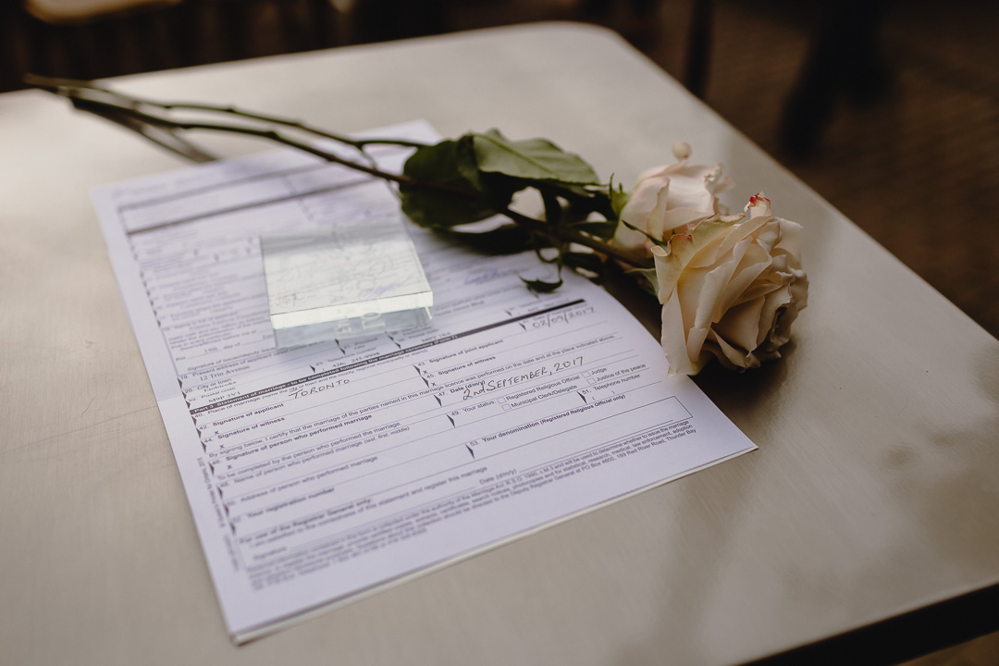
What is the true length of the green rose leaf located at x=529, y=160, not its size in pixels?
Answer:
It measures roughly 69mm.
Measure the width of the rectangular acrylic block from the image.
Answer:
My estimate is 74mm.
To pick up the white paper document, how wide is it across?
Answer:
Maybe 209mm.
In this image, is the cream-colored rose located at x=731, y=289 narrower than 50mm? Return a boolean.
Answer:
false
